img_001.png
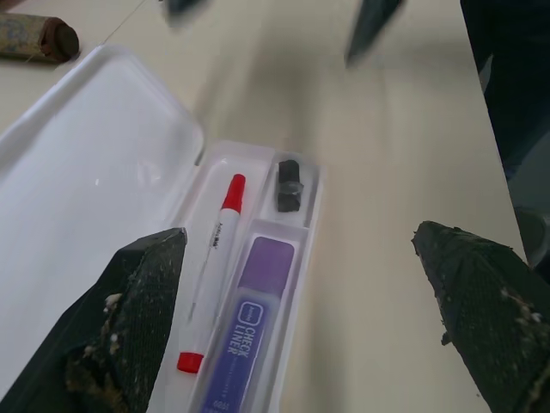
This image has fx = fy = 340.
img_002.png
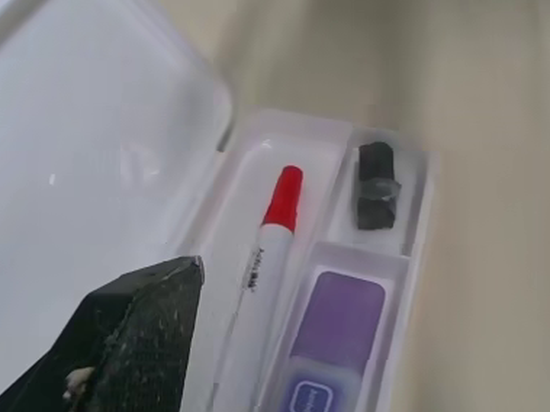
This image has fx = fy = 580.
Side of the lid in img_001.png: left.
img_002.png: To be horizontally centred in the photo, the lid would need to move right.
